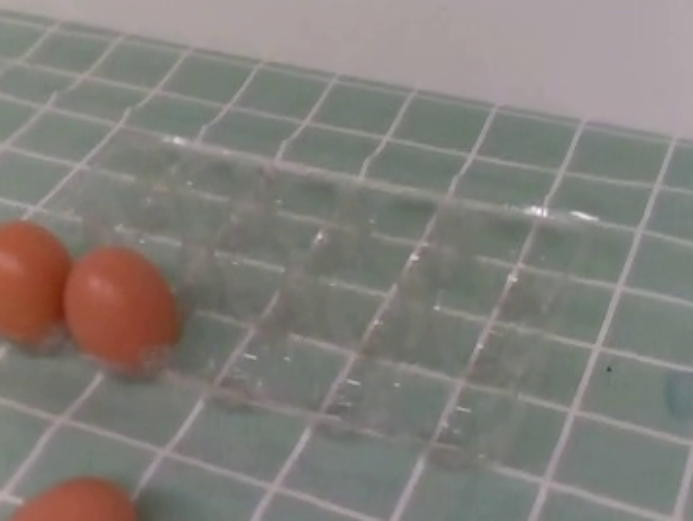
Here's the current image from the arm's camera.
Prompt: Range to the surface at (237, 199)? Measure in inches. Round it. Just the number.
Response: 23

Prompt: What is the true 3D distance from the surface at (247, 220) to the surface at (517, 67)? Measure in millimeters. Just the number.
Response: 170

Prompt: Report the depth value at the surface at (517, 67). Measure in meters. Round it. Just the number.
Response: 0.62

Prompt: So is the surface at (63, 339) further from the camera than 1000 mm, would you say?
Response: no

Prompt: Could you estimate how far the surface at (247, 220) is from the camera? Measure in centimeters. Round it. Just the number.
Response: 58

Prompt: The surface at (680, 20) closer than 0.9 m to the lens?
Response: yes

